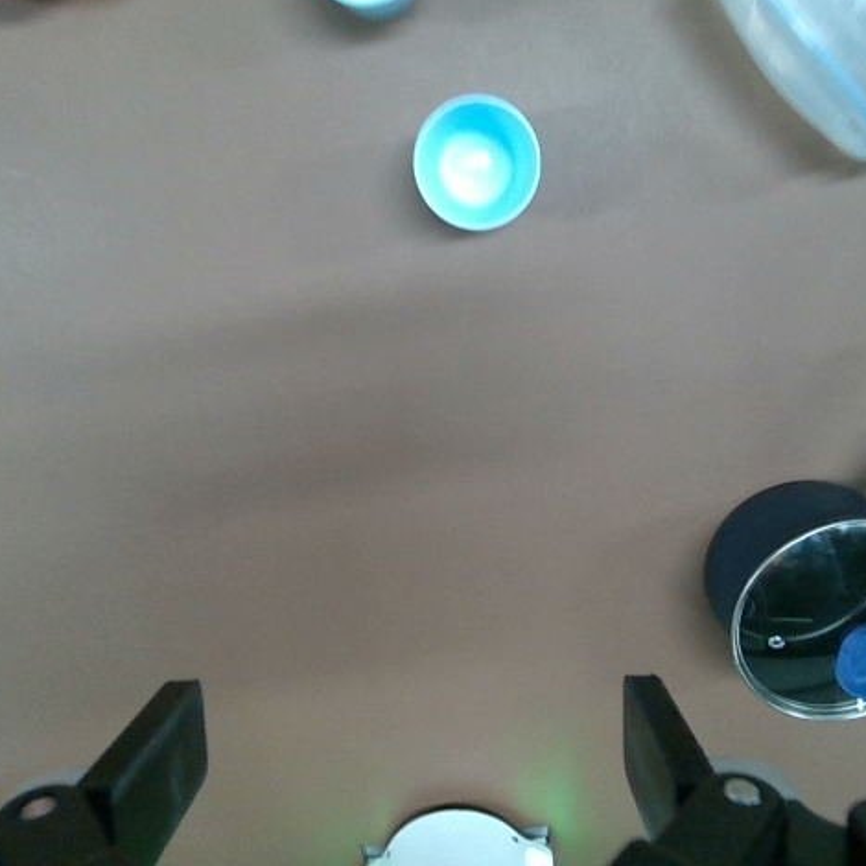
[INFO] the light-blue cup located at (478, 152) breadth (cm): 9
